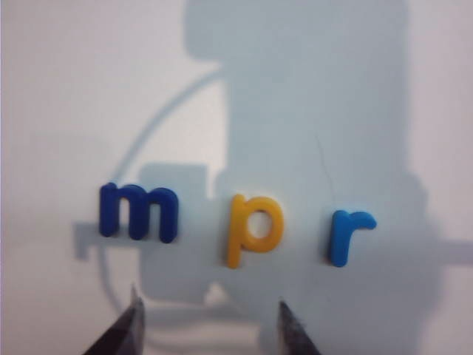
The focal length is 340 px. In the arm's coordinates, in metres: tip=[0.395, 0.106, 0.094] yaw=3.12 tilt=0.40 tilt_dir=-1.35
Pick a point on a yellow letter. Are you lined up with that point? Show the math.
Yellow letter: at (240, 237)
Where the gripper would land: (232, 245)
Offset right in the picture ≈ 0.003 m
Offset up in the picture ≈ 0.004 m
Picture right, in the arm's axes = (cos(yaw), sin(yaw)) = (cos(3.12), sin(3.12)) = (-1.000, 0.022)
Picture up, in the arm's axes = (-sin(yaw), cos(yaw)) = (-0.022, -1.000)
Move = offset right × picture right + offset up × picture up = 0.003 × (-1.000, 0.022) + 0.004 × (-0.022, -1.000) = (-0.003, -0.004) m
Target = tip + move = (0.395, 0.106) + (-0.003, -0.004) = (0.392, 0.102) m
Distance to move = √((-0.003)² + (-0.004)²) = 0.005 m
Lined up (within 0.02 m)? 0.005 < 0.02, so yes
